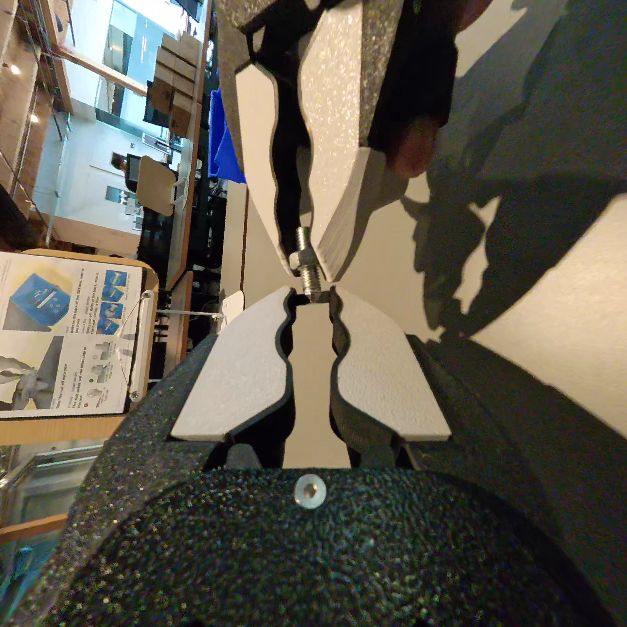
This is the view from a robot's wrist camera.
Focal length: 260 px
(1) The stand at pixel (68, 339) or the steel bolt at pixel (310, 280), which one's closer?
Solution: The steel bolt is in front.
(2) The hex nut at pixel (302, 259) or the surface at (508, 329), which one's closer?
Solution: The hex nut at pixel (302, 259) is in front.
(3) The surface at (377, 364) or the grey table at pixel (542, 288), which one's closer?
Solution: The surface at (377, 364) is in front.
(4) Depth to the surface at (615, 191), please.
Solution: About 4.8 in from the camera.
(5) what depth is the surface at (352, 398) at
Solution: 2.9 in or so.
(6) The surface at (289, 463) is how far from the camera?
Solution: 12.8 in, roughly.
